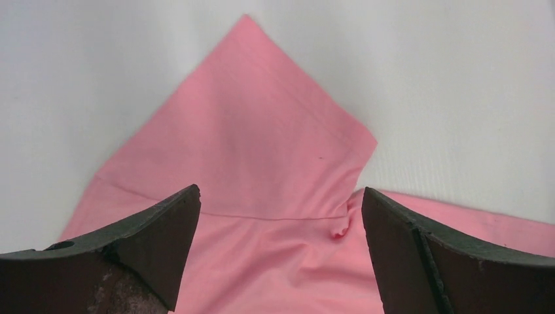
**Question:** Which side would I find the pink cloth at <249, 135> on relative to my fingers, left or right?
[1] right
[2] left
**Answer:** 2

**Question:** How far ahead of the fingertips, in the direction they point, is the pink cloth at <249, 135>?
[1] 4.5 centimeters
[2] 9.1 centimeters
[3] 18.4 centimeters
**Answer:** 2

